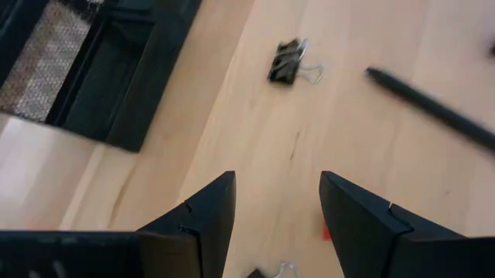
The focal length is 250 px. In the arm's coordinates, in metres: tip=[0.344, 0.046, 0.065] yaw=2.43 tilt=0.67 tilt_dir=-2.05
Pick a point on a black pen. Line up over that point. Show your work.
Black pen: at (454, 120)
Spot straight below the gripper: (283, 198)
Error right in the image ≈ 0.118 m
Error up in the image ≈ 0.049 m
Image right, in the arm's axes = (cos(yaw), sin(yaw)) = (cos(2.43), sin(2.43)) = (-0.757, 0.653)
Image up, in the arm's axes = (-sin(yaw), cos(yaw)) = (-0.653, -0.757)
Move = error right * image right + error up * image up = 0.118 * (-0.757, 0.653) + 0.049 * (-0.653, -0.757) = (-0.121, 0.040) m
Goal = tip + move = (0.344, 0.046) + (-0.121, 0.040) = (0.223, 0.086) m
Distance to move = sqrt((-0.121)^2 + 0.040^2) = 0.127 m
Lined up before the move (within 0.02 m)? 0.127 >= 0.02, so no
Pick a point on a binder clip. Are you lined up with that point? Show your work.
Binder clip: at (288, 65)
Spot straight below the gripper: (283, 198)
Error right in the image ≈ 0.009 m
Error up in the image ≈ 0.100 m
Image right, in the arm's axes = (cos(yaw), sin(yaw)) = (cos(2.43), sin(2.43)) = (-0.757, 0.653)
Image up, in the arm's axes = (-sin(yaw), cos(yaw)) = (-0.653, -0.757)
Move = error right * image right + error up * image up = 0.009 * (-0.757, 0.653) + 0.100 * (-0.653, -0.757) = (-0.072, -0.070) m
Goal = tip + move = (0.344, 0.046) + (-0.072, -0.070) = (0.272, -0.024) m
Distance to move = sqrt((-0.072)^2 + (-0.070)^2) = 0.100 m
Lined up (within 0.02 m)? 0.100 >= 0.02, so no
